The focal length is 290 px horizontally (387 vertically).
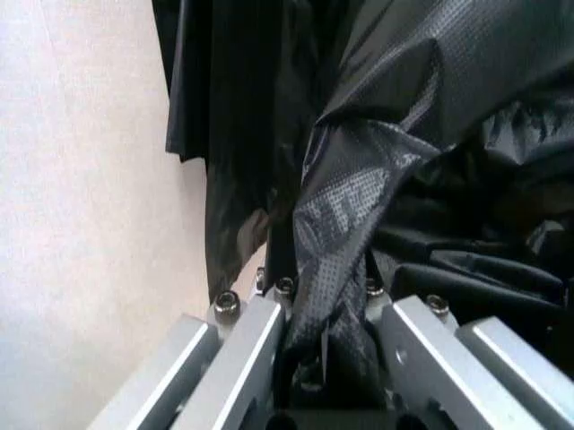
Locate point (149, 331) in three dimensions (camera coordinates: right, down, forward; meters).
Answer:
(-0.187, 0.116, 0.396)

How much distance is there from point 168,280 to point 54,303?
0.408 feet

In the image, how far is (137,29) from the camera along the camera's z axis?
25.9cm

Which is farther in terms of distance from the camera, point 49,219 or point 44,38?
point 49,219

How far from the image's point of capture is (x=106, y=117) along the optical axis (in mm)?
278

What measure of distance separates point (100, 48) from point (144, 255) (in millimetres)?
176

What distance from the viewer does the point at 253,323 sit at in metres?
0.080

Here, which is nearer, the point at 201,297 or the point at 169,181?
the point at 169,181

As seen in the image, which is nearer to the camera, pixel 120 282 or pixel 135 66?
pixel 135 66

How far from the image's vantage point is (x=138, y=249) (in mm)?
343

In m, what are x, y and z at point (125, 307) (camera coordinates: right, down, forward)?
(-0.205, 0.086, 0.368)

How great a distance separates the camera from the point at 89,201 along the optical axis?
0.302 m

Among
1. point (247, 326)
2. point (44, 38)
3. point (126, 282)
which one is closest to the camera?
point (247, 326)

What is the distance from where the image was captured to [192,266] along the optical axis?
1.256 feet

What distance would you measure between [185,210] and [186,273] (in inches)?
2.84

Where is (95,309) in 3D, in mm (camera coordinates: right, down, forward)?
(-234, 84, 354)

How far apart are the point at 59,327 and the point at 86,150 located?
7.06 inches

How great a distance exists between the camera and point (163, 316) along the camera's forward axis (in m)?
0.395

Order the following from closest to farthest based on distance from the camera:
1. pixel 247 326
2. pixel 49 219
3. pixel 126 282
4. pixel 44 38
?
1. pixel 247 326
2. pixel 44 38
3. pixel 49 219
4. pixel 126 282

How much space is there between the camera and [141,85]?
0.278m

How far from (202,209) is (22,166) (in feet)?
0.563

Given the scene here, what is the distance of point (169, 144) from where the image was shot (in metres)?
0.278

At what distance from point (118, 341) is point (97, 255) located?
0.108 meters
